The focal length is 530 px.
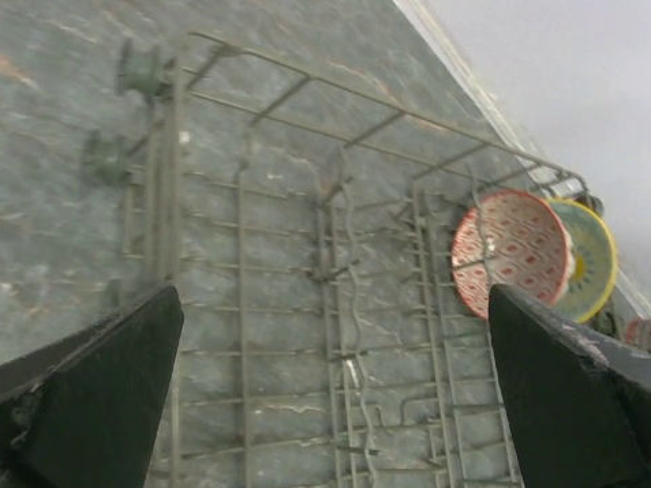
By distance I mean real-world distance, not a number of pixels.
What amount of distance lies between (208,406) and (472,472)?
0.253 meters

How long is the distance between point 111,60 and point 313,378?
25.8 centimetres

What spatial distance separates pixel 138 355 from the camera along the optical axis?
12.4 cm

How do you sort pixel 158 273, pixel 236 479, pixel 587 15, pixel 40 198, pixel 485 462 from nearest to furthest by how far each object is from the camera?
pixel 158 273 < pixel 40 198 < pixel 236 479 < pixel 485 462 < pixel 587 15

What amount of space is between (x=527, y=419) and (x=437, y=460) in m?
0.354

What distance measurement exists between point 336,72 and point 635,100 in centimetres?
32.2

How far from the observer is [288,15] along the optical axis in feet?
1.531

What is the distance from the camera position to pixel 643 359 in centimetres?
8.7

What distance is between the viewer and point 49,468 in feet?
0.295

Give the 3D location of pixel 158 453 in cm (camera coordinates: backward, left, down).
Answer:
(-30.7, 9.5, 11.9)

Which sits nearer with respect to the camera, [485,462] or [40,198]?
[40,198]

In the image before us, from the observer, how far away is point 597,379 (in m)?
0.079

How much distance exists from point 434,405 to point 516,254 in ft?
0.536

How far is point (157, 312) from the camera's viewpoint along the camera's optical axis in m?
0.137

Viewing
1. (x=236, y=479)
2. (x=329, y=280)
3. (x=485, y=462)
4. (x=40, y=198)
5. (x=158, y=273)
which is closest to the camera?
(x=158, y=273)

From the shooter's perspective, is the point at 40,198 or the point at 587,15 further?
the point at 587,15

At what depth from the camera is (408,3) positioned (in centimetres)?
57.7

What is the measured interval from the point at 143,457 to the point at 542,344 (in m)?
0.093

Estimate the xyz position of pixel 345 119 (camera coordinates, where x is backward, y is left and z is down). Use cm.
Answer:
(-47.7, -1.9, -11.3)

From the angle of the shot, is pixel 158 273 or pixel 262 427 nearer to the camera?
pixel 158 273

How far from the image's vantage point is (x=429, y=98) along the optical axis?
1.853 ft

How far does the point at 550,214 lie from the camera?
432 mm

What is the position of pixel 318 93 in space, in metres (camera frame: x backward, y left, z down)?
(-0.464, 0.006, -0.132)
